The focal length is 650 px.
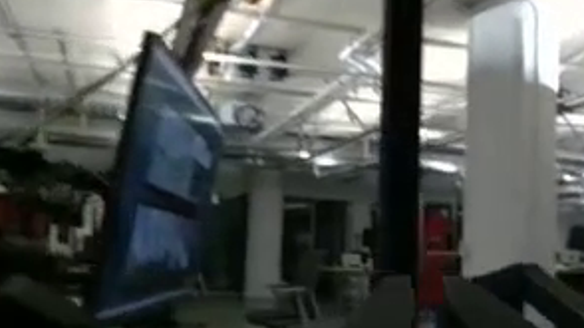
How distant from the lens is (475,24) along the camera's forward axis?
3.347m

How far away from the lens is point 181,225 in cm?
130.1

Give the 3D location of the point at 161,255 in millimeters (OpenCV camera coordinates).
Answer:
(-232, 168, 1201)

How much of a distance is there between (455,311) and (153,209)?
40.79 inches

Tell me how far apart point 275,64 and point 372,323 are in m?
4.815

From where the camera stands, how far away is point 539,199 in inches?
120.08

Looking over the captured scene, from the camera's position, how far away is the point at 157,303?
1.228 m

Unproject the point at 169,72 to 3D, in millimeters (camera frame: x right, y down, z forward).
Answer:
(-188, -142, 1050)

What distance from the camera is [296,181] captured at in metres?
4.794

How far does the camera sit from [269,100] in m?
4.874

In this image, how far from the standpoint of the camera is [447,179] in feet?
14.611

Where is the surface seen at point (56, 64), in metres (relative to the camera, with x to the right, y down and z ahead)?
(-1.817, -0.769, 5.315)

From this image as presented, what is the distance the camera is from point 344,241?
467.9 cm

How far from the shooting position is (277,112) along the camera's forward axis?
4.884 m
